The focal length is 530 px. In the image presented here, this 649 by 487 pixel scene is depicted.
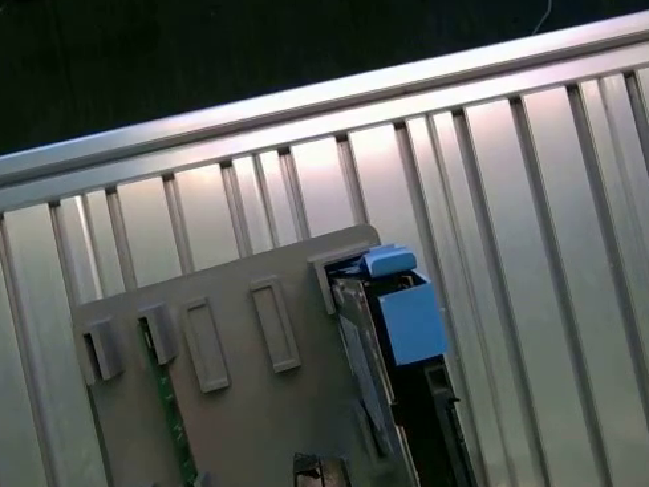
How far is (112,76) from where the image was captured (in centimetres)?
114.2

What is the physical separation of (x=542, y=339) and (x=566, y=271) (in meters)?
0.05

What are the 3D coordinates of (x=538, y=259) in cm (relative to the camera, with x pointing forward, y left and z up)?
(35.7, -14.1, -1.1)

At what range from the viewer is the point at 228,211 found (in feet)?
1.13

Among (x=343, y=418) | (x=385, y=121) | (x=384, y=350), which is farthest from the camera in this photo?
(x=385, y=121)

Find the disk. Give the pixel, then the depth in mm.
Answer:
(406, 323), 191 mm

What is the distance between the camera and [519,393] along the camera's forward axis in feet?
1.16

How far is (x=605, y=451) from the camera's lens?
13.96 inches

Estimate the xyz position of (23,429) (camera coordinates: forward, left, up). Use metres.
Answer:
(0.327, 0.198, -0.122)

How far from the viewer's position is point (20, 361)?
32.9cm

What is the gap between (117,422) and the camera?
0.33 m

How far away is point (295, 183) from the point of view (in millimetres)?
351

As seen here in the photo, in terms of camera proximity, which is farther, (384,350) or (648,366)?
(648,366)

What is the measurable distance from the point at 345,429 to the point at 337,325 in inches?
2.61

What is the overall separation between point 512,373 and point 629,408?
0.08 metres

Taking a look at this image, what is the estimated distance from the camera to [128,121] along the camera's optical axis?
1140 mm

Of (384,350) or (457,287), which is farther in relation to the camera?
(457,287)

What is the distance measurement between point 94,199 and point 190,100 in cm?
87.1
